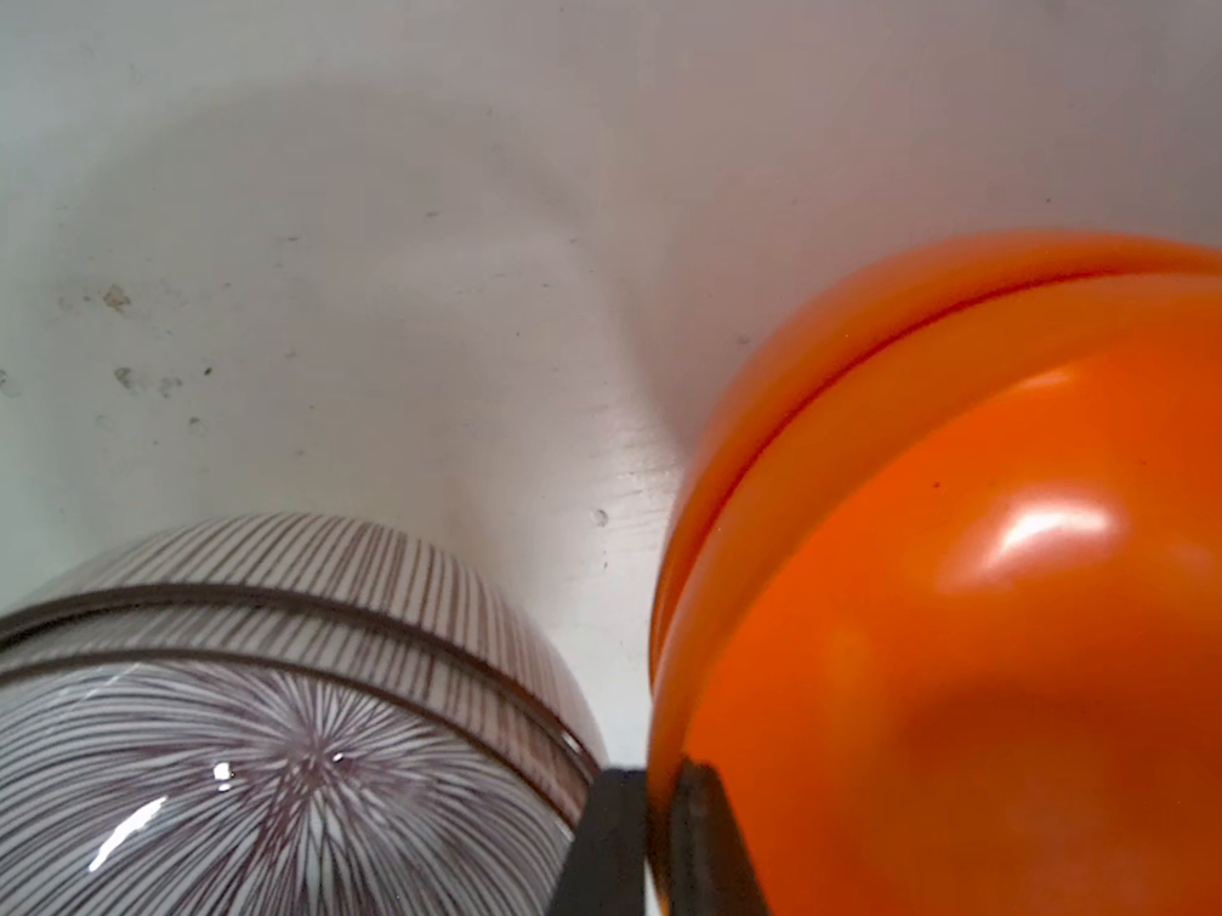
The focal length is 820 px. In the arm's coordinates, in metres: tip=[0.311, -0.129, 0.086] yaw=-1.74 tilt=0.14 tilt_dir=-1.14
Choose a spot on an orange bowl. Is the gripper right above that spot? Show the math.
Orange bowl: at (1117, 636)
Spot straight below the gripper: (620, 459)
Gap right in the image: about 0.078 m
Gap up in the image: about -0.010 m
Image right, in the arm's axes = (cos(yaw), sin(yaw)) = (cos(-1.74), sin(-1.74)) = (-0.168, -0.986)
Image up, in the arm's axes = (-sin(yaw), cos(yaw)) = (0.986, -0.168)
Move = gap right * image right + gap up * image up = 0.078 * (-0.168, -0.986) + (-0.010) * (0.986, -0.168) = (-0.023, -0.075) m
Goal = tip + move = (0.311, -0.129) + (-0.023, -0.075) = (0.288, -0.204) m
Length of the move = sqrt((-0.023)^2 + (-0.075)^2) = 0.078 m
Lined up (within 0.02 m)? 0.078 >= 0.02, so no
